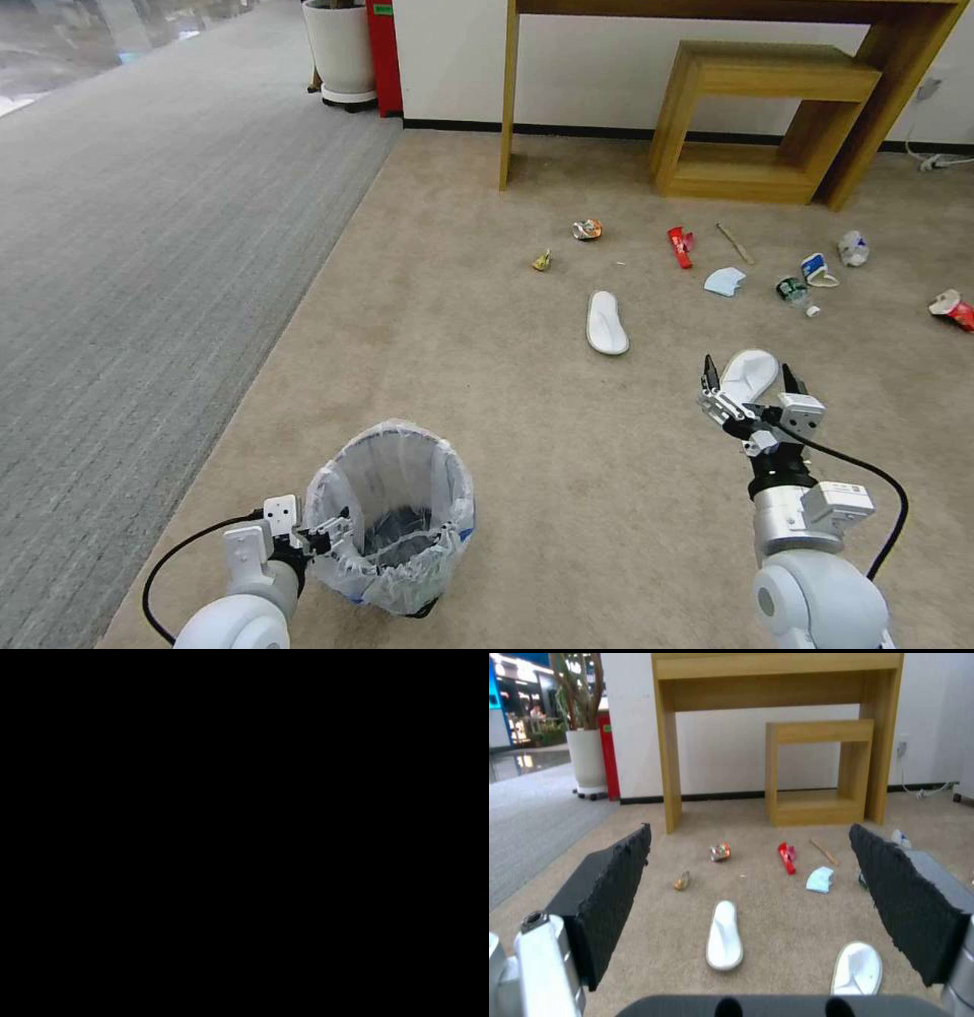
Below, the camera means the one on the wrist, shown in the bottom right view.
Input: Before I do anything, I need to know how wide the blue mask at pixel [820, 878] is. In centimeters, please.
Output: 9.0
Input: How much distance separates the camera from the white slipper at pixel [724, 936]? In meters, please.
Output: 0.736
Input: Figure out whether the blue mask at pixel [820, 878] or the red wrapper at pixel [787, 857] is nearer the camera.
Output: blue mask
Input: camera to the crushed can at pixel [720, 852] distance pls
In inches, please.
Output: 47.3
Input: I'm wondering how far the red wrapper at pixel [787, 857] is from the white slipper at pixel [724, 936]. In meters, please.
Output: 0.531
